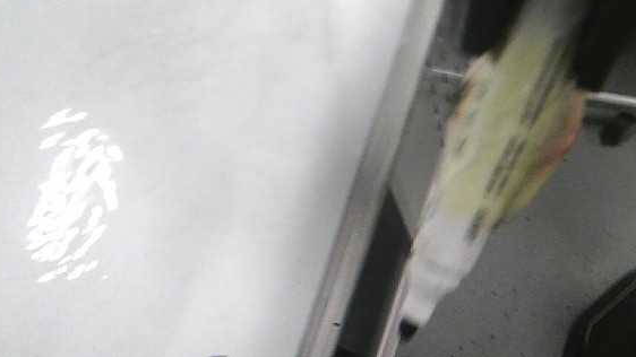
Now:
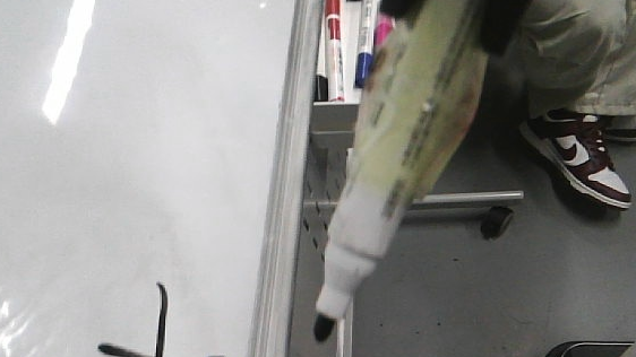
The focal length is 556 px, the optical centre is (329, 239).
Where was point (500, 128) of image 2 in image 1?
out of view
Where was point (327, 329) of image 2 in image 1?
moved
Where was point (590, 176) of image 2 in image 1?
out of view
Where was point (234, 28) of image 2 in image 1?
out of view
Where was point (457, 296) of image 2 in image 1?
[553, 196]
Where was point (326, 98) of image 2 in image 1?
out of view
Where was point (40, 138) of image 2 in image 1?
out of view
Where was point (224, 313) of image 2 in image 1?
[357, 95]
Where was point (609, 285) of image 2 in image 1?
out of view
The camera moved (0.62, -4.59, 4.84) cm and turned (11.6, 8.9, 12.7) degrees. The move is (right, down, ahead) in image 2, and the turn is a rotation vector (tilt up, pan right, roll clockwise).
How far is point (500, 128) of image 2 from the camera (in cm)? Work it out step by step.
Same point in image 1: out of view, so can't triangulate
Depth ≈ 129.3 cm
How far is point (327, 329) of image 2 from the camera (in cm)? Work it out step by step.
Same point in image 1: it moved, so can't triangulate
Depth ≈ 13.8 cm
